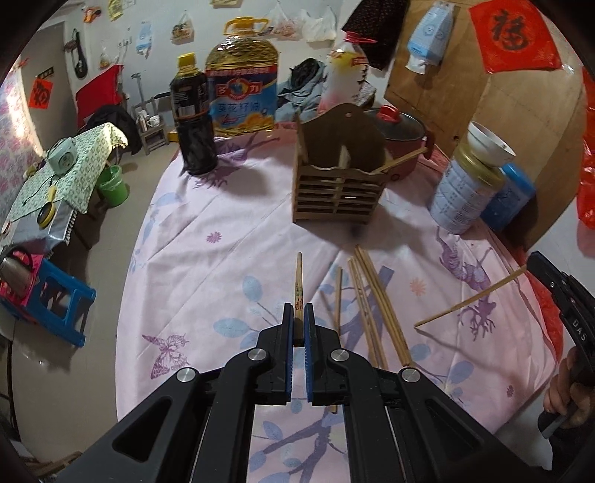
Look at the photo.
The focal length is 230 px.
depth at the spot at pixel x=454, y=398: 0.239 meters
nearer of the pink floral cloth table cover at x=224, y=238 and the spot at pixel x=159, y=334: The spot at pixel x=159, y=334
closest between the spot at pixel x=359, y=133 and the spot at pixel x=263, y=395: The spot at pixel x=263, y=395
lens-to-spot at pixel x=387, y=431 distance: 0.040 meters
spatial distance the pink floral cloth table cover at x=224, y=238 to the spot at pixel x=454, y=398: 0.459 meters
